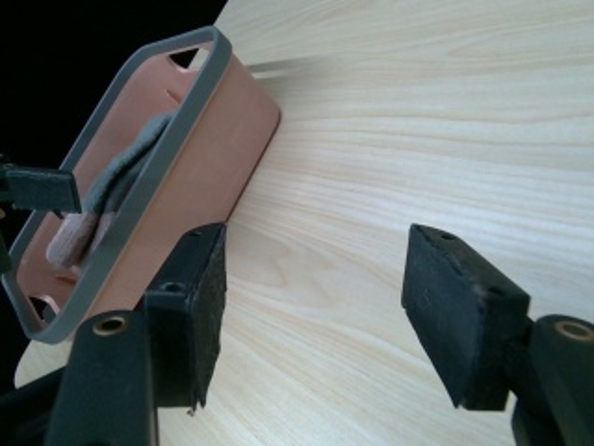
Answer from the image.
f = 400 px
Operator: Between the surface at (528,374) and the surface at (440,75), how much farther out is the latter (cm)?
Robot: Seen from the camera, the surface at (440,75) lies further off than the surface at (528,374) by about 20.2 cm.
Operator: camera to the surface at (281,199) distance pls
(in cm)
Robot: The range from the camera to the surface at (281,199) is 31.3 cm.
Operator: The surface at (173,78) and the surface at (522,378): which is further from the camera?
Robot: Between the surface at (173,78) and the surface at (522,378), the one lying at greater depth is the surface at (173,78).
